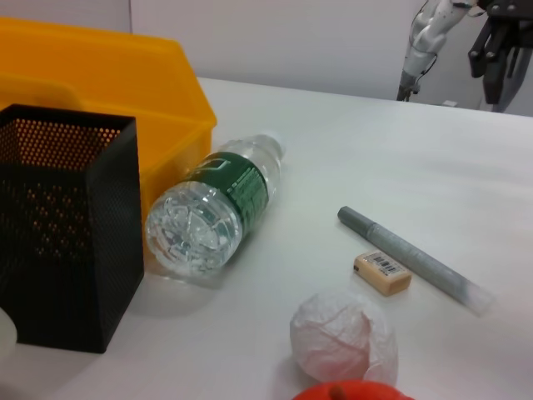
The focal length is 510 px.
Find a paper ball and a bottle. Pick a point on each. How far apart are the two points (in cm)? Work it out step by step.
Paper ball: at (343, 338), depth ≈ 24.5 cm
Bottle: at (216, 213), depth ≈ 31.3 cm
Gap across the image ≈ 8.9 cm
Depth gap = 31.3 - 24.5 = 6.8 cm
Total distance = sqrt(gap across the image^2 + depth gap^2) = sqrt(8.9^2 + 6.8^2) = 11.2 cm
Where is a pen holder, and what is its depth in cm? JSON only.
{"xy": [62, 232], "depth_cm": 23.9}
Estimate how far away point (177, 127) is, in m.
0.423
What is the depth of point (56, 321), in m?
0.265
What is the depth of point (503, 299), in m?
0.336
